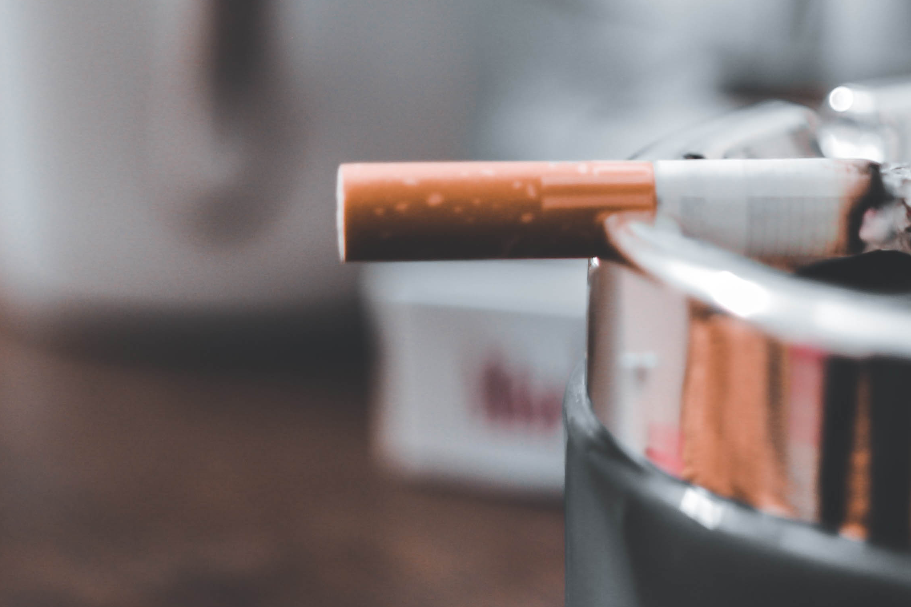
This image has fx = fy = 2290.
The 3D distance between the orange cigarette filter at pixel [485, 209] and the white cigarette pack at pixel [476, 367] comes to 12.3 centimetres.
In the real world, the longest dimension of the orange cigarette filter is about 2.2 centimetres.
Between the orange cigarette filter and the white cigarette pack, the one that lies farther from the camera is the white cigarette pack.
The orange cigarette filter has a width of 0.7 centimetres.
